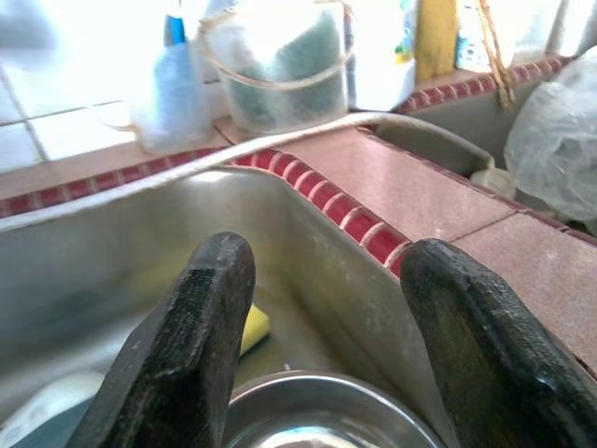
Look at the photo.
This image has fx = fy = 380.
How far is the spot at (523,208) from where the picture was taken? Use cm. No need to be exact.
About 20 centimetres.
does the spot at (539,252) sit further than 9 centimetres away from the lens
Yes.
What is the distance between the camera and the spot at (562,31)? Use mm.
About 464 millimetres.
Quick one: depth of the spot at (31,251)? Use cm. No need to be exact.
About 26 centimetres.
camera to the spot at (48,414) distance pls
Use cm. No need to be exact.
About 22 centimetres.
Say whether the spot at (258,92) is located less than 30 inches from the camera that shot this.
Yes.
